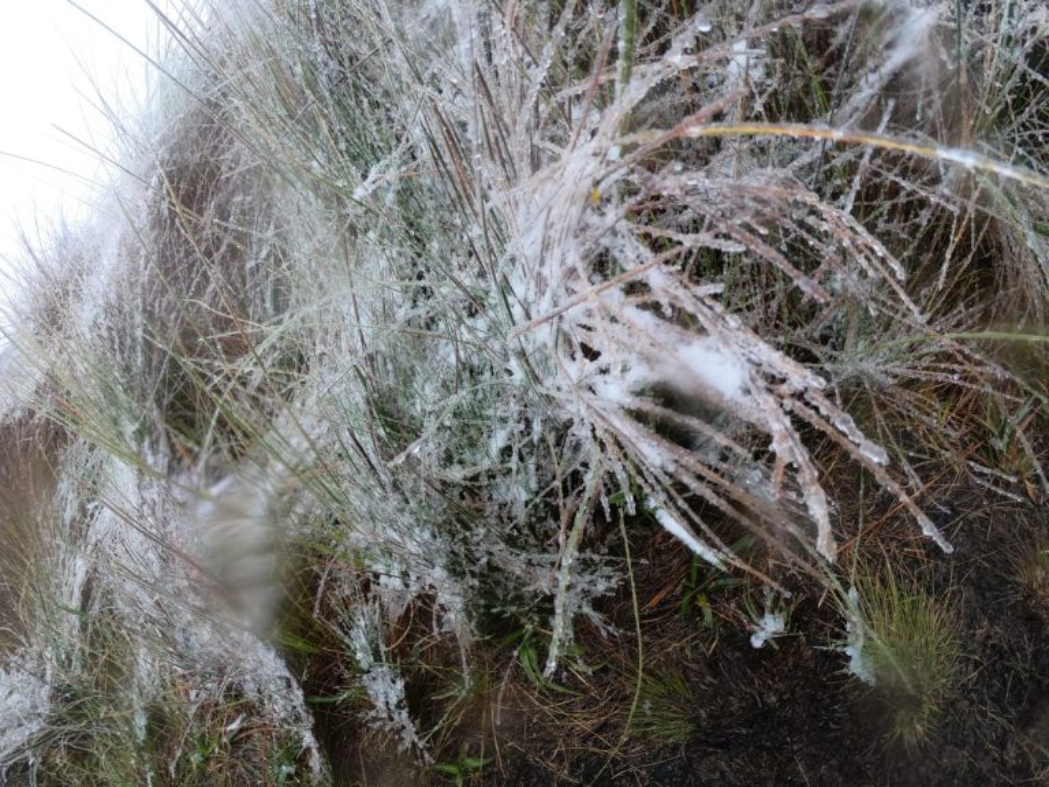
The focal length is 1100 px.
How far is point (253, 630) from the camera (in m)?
1.06
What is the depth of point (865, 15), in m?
0.98
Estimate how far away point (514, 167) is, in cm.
88.0
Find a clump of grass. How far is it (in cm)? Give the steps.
Location: (908, 652)
Opposite edges: (892, 566), (926, 742)
Apparent span = sqrt((926 - 892)**2 + (742 - 566)**2) = 179 px
Physical span ~ 16.0 cm
Distance from the camera = focal length * physical span / apparent span = 1100 * 16.0 / 179 = 98.3 cm
